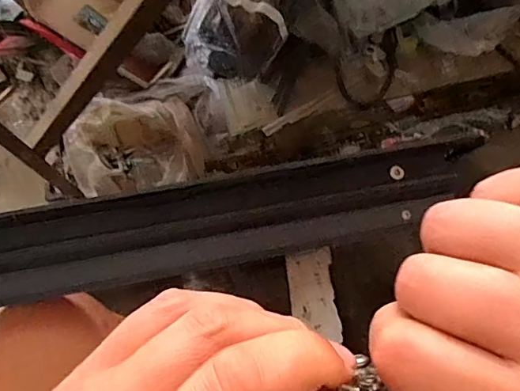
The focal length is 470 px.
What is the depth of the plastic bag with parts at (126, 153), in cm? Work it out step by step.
Opposite edges: (64, 146), (204, 146)
Actual span ≈ 26.8 cm
Span in pixels = 204 - 64 = 140 px
Depth = focal length · actual span / span in pixels = 470 · 26.8 / 140 = 90.0 cm
